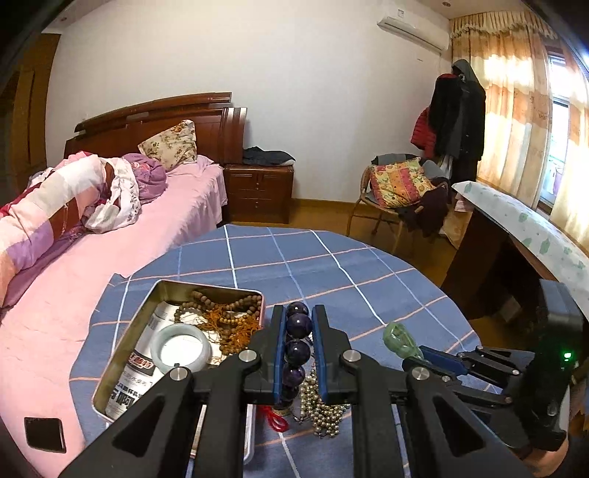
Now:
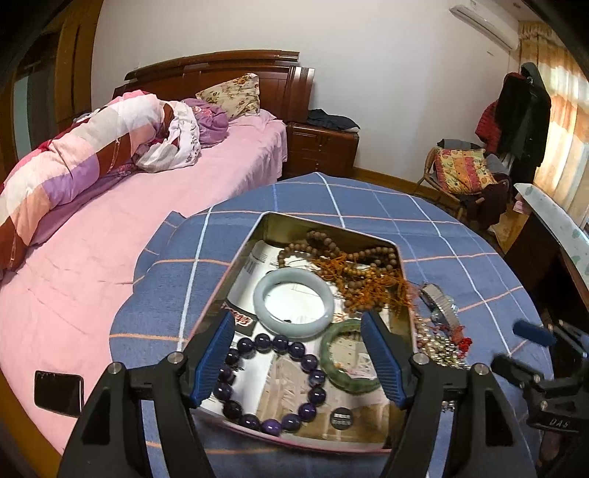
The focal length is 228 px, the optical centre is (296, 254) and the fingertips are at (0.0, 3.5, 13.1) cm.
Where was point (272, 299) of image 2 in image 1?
[167, 348]
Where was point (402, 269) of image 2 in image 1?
[262, 315]
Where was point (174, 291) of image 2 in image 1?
[104, 346]
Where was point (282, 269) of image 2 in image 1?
[173, 325]
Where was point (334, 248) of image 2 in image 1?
[209, 303]
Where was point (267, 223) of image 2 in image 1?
[163, 288]
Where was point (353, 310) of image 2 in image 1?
[225, 353]
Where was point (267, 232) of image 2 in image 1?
[164, 295]
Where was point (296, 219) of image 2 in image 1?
[181, 283]
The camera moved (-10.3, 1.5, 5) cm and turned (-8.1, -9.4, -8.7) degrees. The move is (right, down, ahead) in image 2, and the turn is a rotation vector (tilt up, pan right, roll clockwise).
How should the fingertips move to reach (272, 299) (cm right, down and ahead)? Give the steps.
Same point in image 1: (167, 348)
Lens distortion: too large to triangulate
Estimated depth ≈ 20.4 cm
Right of the camera = (x − centre x) × depth ÷ focal length = (272 − 296) × 20.4 ÷ 228 = -2.1 cm
Down from the camera = (y − centre y) × depth ÷ focal length = (299 − 254) × 20.4 ÷ 228 = 4.0 cm
Offset = (right, down, depth) − fingertips = (-2.1, 4.0, 20.4) − (0.0, 3.5, 13.1) = (-2.1, 0.5, 7.3) cm
If I closed now, would that point be between the fingertips? no
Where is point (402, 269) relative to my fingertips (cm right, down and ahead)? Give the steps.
Same point in image 1: (262, 315)
Lens distortion: too large to triangulate
Estimated depth ≈ 19.4 cm
Right of the camera ≈ 9.7 cm
Down from the camera ≈ 1.4 cm
Offset = (right, down, depth) − fingertips = (9.7, 1.4, 19.4) − (0.0, 3.5, 13.1) = (9.7, -2.1, 6.3) cm
If I closed now, would that point be between the fingertips? no
